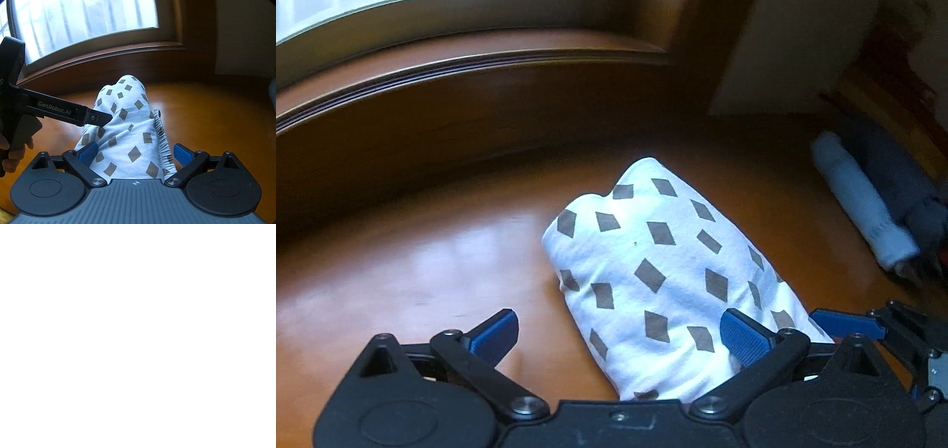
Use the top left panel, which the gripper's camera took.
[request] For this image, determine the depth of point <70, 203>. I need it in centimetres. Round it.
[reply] The camera is 4 centimetres from point <70, 203>.
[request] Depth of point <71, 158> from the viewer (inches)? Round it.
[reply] About 3 inches.
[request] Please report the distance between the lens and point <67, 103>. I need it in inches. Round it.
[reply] About 5 inches.
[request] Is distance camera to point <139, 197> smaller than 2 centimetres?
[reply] no
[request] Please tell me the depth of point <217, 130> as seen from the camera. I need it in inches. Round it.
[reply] Approximately 7 inches.
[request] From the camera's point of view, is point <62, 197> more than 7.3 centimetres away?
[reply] no
